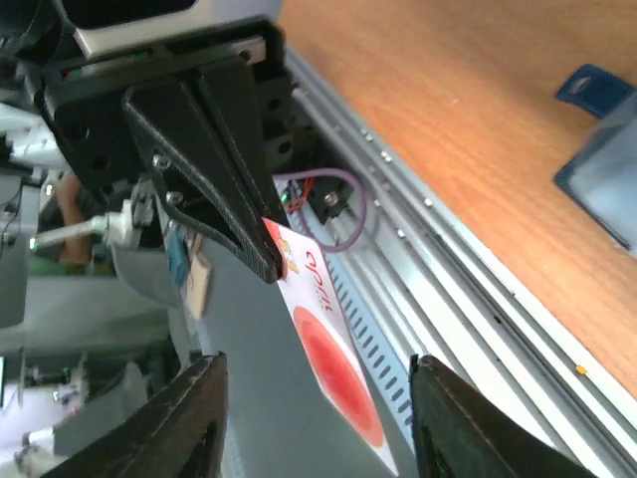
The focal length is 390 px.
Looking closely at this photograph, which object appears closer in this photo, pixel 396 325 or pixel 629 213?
pixel 629 213

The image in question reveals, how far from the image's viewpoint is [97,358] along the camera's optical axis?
3002 mm

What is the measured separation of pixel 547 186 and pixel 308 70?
0.347 metres

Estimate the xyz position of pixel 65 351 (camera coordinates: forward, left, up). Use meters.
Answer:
(2.855, 1.846, -0.846)

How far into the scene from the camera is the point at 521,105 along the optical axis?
26.6 centimetres

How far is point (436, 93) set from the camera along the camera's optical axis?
12.86 inches

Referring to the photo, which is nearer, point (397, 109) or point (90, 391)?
point (397, 109)

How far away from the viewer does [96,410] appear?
1568 millimetres

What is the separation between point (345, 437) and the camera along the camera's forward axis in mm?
395

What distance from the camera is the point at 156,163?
0.146m

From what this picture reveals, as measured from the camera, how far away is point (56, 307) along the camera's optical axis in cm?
274.2

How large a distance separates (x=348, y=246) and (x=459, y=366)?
0.156m

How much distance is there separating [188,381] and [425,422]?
53 millimetres

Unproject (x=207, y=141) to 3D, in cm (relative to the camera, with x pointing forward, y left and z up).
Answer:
(13.4, 3.7, 3.2)

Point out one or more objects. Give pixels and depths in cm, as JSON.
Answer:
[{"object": "grey-white card", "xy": [337, 370], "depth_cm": 12.4}]

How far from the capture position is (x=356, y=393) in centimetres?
11.9

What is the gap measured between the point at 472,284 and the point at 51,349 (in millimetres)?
3323

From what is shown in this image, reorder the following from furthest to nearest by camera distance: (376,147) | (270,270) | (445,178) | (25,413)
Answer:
1. (25,413)
2. (376,147)
3. (445,178)
4. (270,270)
